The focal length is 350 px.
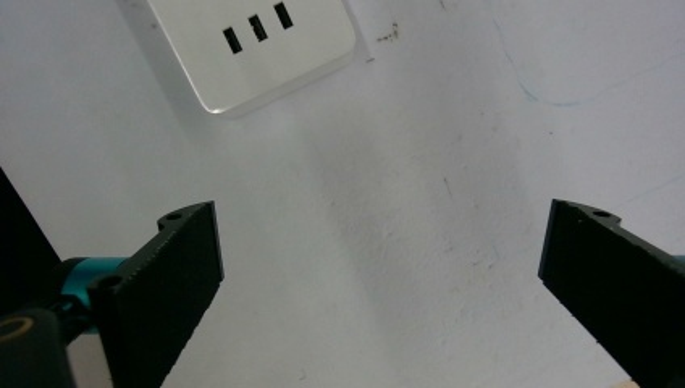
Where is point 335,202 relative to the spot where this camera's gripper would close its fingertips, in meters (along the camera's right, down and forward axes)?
(-0.013, -0.001, 0.101)

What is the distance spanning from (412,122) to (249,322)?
0.16 metres

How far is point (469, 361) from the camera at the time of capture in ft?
0.76

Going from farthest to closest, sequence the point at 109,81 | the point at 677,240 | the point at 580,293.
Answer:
1. the point at 677,240
2. the point at 109,81
3. the point at 580,293

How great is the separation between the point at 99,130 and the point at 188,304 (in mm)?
172

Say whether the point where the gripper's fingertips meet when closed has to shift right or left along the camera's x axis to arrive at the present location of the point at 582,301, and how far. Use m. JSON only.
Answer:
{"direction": "right", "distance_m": 0.049}

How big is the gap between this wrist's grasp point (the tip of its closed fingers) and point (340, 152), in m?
0.10

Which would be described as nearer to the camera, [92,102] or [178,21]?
[178,21]

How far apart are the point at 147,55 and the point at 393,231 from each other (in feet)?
0.58

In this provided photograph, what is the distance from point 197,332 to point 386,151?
0.16m

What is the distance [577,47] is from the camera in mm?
204

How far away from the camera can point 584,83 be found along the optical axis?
0.21 m

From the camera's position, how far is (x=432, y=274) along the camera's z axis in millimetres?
222

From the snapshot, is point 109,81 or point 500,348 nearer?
point 109,81

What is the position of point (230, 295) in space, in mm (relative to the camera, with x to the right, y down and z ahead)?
(-70, 64, 219)

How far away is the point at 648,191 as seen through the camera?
21.8 centimetres

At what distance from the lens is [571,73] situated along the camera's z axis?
206 millimetres

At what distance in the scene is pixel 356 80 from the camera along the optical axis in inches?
8.00

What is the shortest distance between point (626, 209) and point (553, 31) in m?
0.12

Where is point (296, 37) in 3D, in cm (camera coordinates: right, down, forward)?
(-2.2, -7.6, 17.2)

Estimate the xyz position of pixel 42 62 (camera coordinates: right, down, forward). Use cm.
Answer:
(-16.9, -7.4, 19.7)

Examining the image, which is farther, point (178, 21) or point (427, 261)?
point (427, 261)

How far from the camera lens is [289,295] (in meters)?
0.22

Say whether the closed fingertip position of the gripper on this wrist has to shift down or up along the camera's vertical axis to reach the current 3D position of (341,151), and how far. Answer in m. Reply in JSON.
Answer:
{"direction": "up", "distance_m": 0.032}

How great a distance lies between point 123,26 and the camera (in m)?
0.20

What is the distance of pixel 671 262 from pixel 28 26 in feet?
0.94

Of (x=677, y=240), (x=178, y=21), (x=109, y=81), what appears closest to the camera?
(x=178, y=21)
